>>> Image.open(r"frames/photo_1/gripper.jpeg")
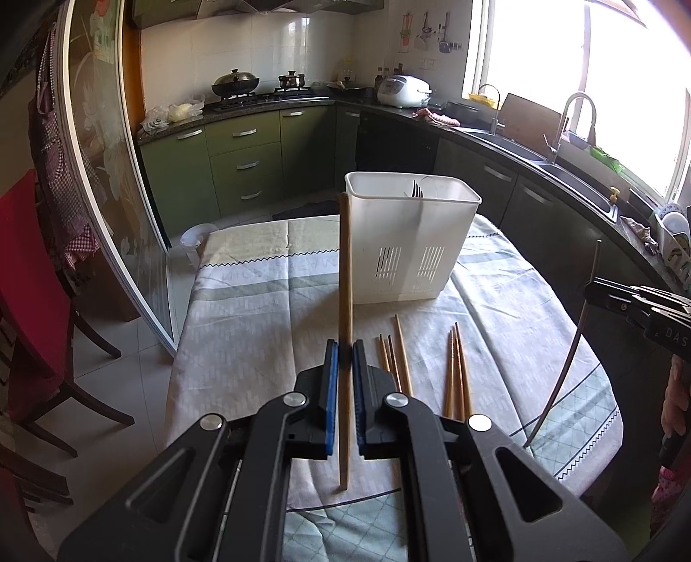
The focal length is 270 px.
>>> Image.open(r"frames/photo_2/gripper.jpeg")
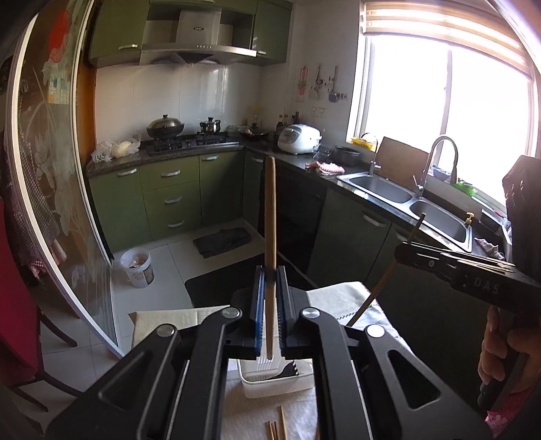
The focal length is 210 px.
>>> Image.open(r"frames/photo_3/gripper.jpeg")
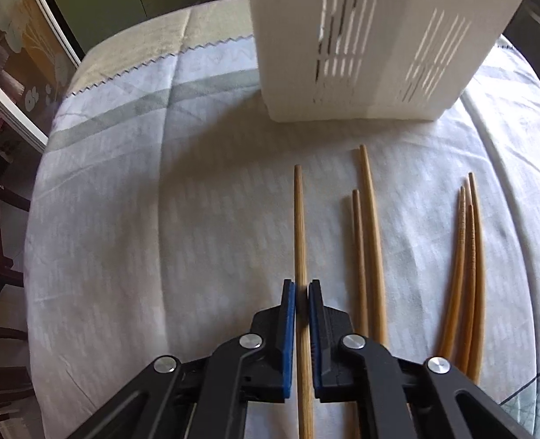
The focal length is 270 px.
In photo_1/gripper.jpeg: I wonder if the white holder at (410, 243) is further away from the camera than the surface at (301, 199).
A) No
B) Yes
A)
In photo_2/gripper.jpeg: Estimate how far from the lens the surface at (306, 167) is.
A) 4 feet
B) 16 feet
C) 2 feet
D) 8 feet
A)
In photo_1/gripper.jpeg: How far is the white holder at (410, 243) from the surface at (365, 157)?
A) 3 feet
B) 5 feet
B)
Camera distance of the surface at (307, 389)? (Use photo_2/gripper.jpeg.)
1 foot
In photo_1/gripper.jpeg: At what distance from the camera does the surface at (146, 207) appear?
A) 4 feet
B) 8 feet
A)
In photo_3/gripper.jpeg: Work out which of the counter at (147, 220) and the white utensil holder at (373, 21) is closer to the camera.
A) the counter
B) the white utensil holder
B)
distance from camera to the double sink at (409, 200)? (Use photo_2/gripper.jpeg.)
3 feet
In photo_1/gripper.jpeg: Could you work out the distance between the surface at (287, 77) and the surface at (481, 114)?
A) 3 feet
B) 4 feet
B)
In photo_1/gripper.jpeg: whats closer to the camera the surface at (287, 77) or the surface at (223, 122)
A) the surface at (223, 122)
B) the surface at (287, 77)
A)
